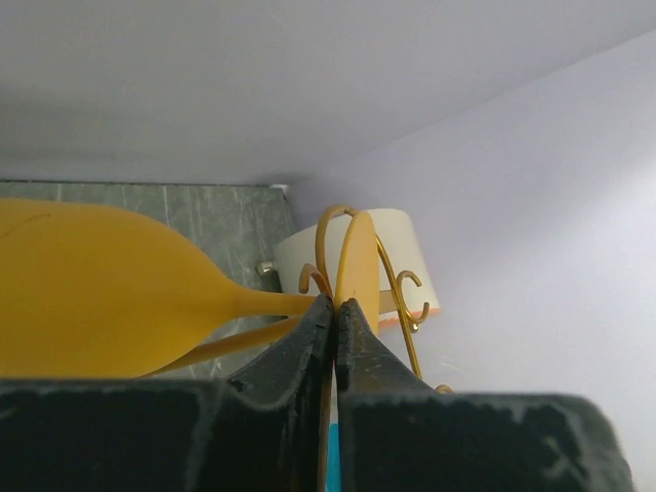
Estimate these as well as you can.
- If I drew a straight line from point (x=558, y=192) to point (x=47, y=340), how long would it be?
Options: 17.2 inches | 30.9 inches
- 30.9 inches
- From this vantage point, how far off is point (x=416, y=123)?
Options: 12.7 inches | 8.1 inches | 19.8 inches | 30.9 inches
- 30.9 inches
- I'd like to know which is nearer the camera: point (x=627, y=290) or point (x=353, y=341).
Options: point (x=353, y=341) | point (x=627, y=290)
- point (x=353, y=341)
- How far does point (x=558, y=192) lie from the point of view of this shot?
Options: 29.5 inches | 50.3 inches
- 29.5 inches
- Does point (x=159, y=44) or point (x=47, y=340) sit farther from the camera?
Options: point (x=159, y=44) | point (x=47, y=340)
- point (x=159, y=44)
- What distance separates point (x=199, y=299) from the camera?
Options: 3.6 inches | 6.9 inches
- 6.9 inches
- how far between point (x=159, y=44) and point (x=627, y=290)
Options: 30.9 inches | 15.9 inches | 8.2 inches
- 30.9 inches
